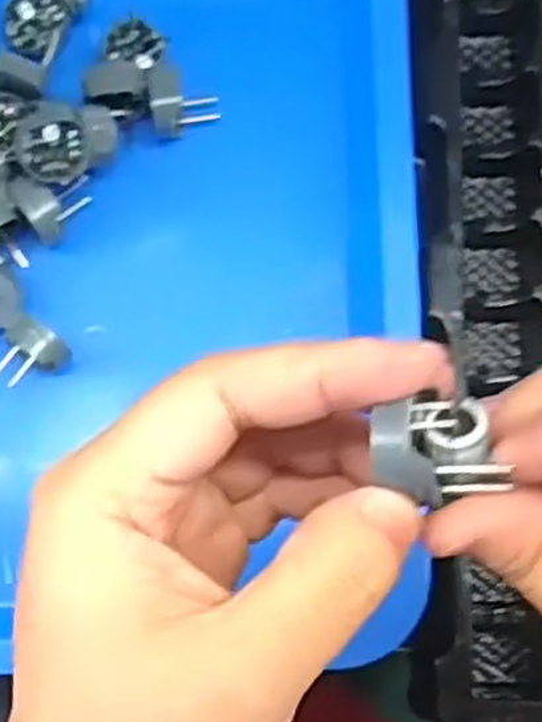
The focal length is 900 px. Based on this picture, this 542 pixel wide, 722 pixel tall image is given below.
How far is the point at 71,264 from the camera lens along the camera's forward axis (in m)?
0.400

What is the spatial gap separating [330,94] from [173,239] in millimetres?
92

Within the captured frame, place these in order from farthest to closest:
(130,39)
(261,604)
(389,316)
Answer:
1. (130,39)
2. (389,316)
3. (261,604)

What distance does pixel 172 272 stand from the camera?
410mm

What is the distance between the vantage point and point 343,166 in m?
0.413

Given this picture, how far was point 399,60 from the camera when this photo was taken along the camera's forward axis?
393 millimetres

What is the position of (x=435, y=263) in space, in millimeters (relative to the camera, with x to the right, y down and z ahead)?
(66, -39, 380)

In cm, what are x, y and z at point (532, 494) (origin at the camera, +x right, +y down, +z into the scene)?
(5.6, 2.9, 19.6)

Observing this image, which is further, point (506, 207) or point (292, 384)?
point (506, 207)

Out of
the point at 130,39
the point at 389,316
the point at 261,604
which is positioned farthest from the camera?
the point at 130,39

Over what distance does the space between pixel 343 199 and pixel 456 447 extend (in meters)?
0.236

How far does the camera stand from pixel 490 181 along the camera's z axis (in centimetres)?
42.5

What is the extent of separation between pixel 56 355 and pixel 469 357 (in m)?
0.179

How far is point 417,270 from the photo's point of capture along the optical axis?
14.75 inches

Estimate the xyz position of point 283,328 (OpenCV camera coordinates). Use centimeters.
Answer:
(0.5, -1.4, 40.4)

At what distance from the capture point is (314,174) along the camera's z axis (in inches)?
16.29

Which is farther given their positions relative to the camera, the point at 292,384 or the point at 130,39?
the point at 130,39

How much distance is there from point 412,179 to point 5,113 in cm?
17.7

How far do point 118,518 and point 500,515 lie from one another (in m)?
0.082

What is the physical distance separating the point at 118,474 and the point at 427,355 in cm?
7.0

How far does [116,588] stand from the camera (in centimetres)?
18.5

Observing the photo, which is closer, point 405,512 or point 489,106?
point 405,512

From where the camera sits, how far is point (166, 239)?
1.345 feet
